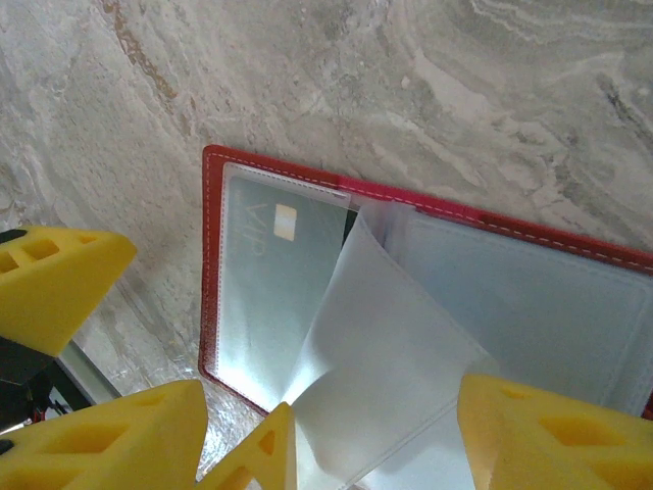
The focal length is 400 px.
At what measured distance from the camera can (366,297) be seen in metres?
0.112

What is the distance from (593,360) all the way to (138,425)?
10.4 cm

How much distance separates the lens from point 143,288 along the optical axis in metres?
0.206

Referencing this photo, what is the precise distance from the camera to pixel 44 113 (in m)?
0.225

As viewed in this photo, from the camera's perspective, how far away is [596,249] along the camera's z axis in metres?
0.093

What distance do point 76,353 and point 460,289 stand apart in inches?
10.88

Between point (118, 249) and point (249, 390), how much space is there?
8.2 cm

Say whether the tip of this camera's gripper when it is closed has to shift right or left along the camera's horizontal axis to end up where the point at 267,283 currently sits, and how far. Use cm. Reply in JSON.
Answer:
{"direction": "left", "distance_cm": 2.4}

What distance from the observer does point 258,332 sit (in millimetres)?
163

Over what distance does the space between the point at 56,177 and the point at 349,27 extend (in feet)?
0.673

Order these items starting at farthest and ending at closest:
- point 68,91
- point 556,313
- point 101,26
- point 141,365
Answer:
point 141,365 > point 68,91 > point 101,26 > point 556,313

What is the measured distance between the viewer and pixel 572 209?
0.307ft

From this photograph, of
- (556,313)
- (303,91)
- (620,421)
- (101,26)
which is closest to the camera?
(620,421)

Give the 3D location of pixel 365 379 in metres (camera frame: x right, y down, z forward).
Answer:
(0.011, 0.039, 0.116)

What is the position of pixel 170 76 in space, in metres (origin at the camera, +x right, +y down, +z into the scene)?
(-0.063, -0.068, 0.160)

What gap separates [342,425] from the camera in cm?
12.3

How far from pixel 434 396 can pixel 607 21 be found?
0.096 meters

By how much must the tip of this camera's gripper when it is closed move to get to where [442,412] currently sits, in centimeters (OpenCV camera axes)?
(3.0, 1.0, 1.4)

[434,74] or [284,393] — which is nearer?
[434,74]

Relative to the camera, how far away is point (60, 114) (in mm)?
215

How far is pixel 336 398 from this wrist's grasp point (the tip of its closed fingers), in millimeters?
31

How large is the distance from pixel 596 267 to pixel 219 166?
0.127 m

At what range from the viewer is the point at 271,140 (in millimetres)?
139

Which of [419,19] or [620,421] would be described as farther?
[419,19]

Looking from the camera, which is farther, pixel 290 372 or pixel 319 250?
pixel 290 372

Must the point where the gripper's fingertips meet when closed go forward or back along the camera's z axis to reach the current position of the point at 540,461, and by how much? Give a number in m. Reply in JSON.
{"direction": "back", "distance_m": 0.033}

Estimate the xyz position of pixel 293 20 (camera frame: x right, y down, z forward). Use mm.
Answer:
(-11, -70, 124)
